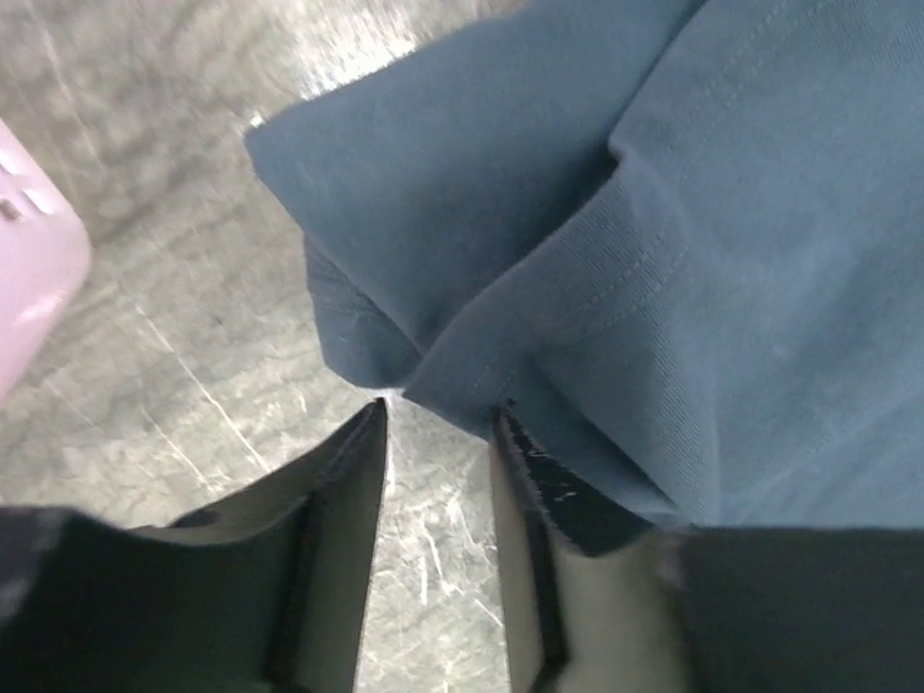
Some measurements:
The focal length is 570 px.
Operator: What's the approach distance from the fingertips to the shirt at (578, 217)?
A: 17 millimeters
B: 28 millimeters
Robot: A
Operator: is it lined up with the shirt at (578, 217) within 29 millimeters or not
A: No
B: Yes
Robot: A
